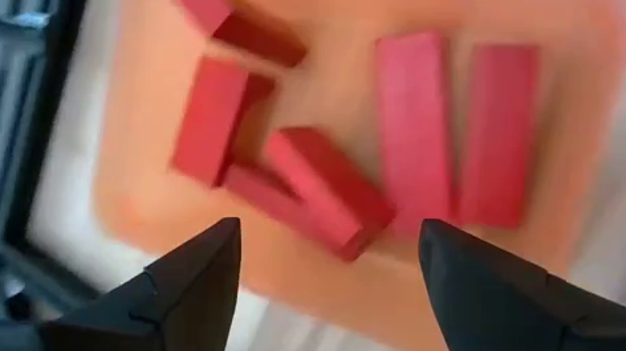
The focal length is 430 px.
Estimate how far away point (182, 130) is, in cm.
21.7
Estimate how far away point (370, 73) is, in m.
0.211
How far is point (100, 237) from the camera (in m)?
0.290
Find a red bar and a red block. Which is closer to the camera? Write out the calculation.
Red bar: pixel (413, 86), depth ≈ 18.5 cm
Red block: pixel (227, 20), depth ≈ 15.6 cm
Comparison: 15.6 < 18.5
Answer: red block
